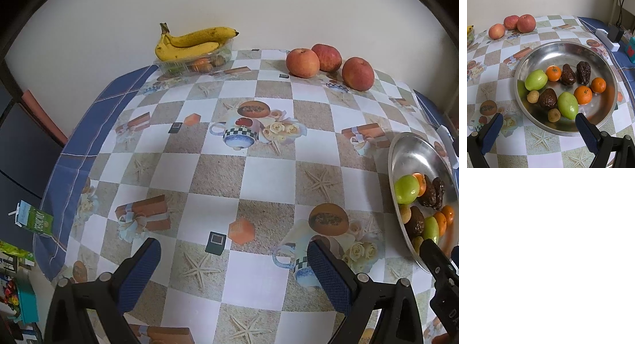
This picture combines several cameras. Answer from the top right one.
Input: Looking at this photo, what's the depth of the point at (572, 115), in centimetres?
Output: Around 16.1 cm
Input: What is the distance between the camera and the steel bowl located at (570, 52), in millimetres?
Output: Around 259 mm
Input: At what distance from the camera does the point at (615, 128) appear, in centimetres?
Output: Around 16.9 cm
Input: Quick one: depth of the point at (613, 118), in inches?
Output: Around 7.1 in
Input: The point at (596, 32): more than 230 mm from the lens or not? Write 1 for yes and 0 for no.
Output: 1
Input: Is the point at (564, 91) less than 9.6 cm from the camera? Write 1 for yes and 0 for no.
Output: 0
